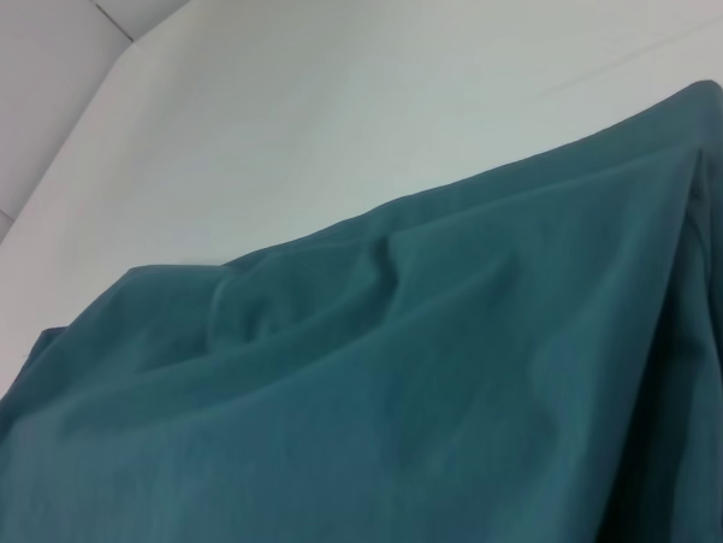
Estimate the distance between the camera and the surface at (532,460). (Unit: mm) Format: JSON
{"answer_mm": 247}
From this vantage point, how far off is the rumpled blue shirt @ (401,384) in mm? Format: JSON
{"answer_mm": 309}
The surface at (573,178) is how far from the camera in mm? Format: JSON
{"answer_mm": 323}
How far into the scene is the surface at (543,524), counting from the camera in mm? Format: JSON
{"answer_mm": 230}
